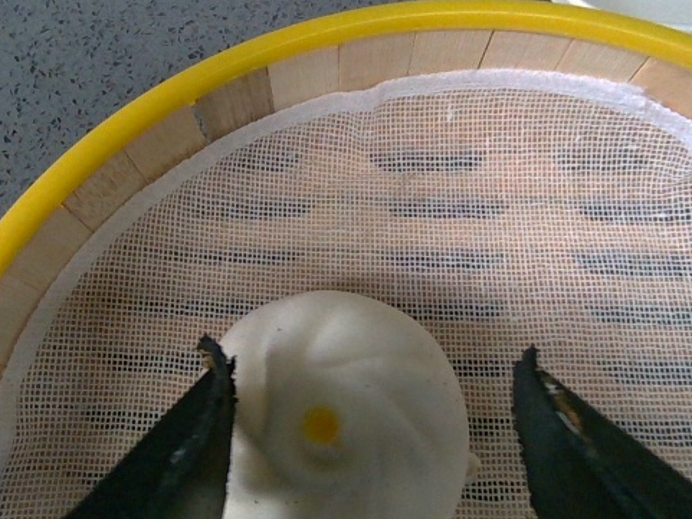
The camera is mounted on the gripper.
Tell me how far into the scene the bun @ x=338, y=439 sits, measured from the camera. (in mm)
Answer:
98 millimeters.
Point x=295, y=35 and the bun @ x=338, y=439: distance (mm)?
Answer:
84 millimeters.
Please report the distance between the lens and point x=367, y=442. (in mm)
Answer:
99 millimeters.
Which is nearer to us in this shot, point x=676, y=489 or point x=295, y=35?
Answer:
Point x=676, y=489.
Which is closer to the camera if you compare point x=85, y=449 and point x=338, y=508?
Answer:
Point x=338, y=508.
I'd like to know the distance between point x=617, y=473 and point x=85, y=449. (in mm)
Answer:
103 millimeters.
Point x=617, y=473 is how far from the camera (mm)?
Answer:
73 millimeters.
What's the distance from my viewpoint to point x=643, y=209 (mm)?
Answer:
147 millimeters.
